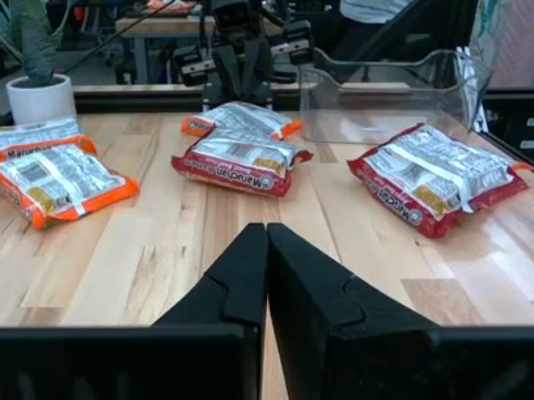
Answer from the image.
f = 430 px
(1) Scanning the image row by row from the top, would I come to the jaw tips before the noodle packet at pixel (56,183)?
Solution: No.
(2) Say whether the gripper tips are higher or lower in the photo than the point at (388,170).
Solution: Lower.
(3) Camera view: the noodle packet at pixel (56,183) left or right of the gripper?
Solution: Left.
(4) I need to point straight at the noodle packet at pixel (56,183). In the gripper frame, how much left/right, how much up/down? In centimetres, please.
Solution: Left 19.5 cm; down 11.7 cm.
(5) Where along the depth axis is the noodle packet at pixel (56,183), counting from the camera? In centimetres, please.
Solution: ~46.1 cm.
